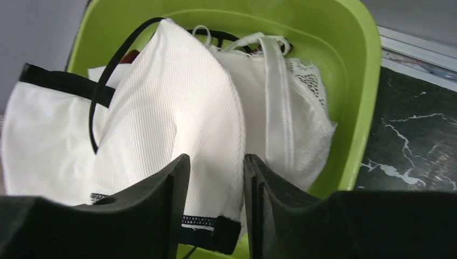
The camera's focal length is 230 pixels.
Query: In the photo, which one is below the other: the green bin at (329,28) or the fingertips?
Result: The fingertips.
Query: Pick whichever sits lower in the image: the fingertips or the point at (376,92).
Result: The fingertips.
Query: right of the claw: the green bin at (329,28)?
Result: Yes.
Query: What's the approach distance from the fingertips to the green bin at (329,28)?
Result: ~10.8 centimetres.
